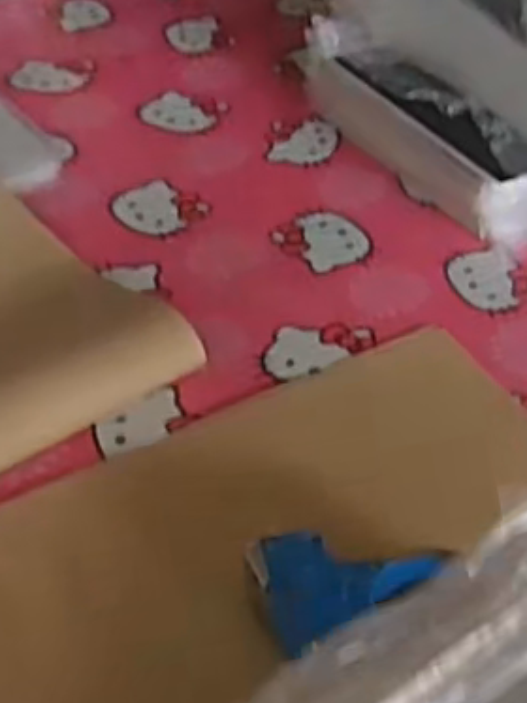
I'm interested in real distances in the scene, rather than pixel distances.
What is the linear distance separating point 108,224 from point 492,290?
33.6 cm

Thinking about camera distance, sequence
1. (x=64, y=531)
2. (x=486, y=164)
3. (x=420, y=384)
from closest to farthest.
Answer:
1. (x=64, y=531)
2. (x=420, y=384)
3. (x=486, y=164)

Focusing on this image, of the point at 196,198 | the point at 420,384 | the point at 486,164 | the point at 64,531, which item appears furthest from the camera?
the point at 196,198

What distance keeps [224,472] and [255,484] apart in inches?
0.90

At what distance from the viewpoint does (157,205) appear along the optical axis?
96.2 cm

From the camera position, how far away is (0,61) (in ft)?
3.867

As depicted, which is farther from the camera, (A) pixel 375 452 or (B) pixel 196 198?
(B) pixel 196 198

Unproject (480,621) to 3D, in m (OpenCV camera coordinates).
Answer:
(0.040, 0.049, 0.185)

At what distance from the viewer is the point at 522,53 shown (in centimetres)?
86.6

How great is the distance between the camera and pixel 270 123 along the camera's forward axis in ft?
3.502

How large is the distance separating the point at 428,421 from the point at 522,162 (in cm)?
28.3

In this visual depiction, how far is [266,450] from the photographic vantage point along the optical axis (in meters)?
0.743

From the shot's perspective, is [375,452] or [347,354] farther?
[347,354]

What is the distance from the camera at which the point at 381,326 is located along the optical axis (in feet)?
2.734

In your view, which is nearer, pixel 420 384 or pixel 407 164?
pixel 420 384

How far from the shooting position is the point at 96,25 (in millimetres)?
1243

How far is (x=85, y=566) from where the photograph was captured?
0.682 metres

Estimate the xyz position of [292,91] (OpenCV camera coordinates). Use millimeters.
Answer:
(33, -266, 1115)

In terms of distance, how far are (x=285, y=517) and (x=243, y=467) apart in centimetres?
5.1

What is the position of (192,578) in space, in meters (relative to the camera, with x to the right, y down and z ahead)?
(-0.045, 0.147, 0.679)

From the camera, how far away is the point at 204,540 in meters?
0.695

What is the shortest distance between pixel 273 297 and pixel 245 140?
247mm

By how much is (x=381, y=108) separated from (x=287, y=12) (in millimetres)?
300
